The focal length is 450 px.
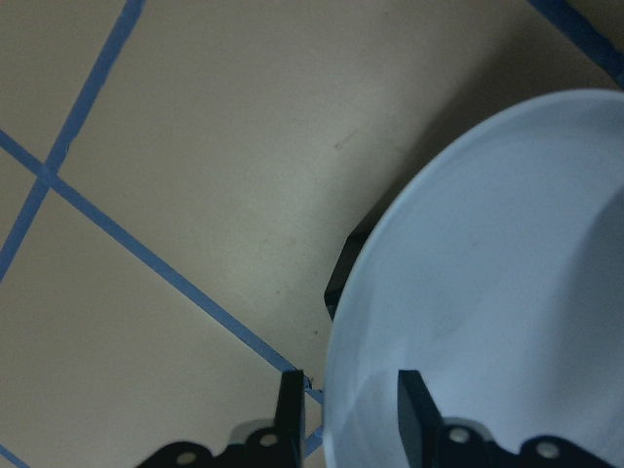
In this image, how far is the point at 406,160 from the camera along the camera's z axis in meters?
0.23

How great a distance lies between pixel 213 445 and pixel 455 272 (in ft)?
0.70

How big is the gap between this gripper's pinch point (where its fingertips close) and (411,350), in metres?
0.05

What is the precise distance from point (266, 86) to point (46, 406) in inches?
11.09

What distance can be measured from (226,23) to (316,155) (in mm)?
78

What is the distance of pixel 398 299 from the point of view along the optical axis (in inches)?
7.43

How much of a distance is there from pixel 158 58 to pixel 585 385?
0.27 metres

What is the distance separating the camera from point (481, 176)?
177 millimetres

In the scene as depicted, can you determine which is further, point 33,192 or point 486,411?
point 33,192

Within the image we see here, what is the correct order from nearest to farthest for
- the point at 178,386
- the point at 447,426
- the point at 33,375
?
the point at 447,426, the point at 178,386, the point at 33,375

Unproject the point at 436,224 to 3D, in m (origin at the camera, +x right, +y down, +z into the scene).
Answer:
(0.049, -0.004, 0.183)

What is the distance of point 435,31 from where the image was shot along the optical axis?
0.679 ft

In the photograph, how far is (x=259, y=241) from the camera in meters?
0.26

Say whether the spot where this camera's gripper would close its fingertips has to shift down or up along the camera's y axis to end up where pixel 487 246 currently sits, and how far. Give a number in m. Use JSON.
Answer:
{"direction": "up", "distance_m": 0.053}

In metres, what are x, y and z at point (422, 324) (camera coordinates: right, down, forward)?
(0.048, 0.039, 0.199)

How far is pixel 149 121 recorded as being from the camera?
24.6 centimetres

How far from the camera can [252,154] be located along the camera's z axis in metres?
0.24

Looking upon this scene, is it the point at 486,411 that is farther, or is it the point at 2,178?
the point at 2,178

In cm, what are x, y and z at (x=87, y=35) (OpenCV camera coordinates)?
(-12.0, -10.6, 23.8)

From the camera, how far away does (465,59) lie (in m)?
0.21

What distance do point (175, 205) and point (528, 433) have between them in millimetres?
220

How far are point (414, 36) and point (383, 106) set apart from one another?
34 millimetres

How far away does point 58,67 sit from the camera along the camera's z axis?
9.72 inches

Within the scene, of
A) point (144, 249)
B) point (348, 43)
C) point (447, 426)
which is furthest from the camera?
point (144, 249)

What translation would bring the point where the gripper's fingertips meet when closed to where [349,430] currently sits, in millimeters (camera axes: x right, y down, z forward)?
(2, 23, 27)

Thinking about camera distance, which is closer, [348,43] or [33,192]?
[348,43]

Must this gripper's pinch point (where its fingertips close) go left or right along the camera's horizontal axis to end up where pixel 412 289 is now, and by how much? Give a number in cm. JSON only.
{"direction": "right", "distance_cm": 2.9}
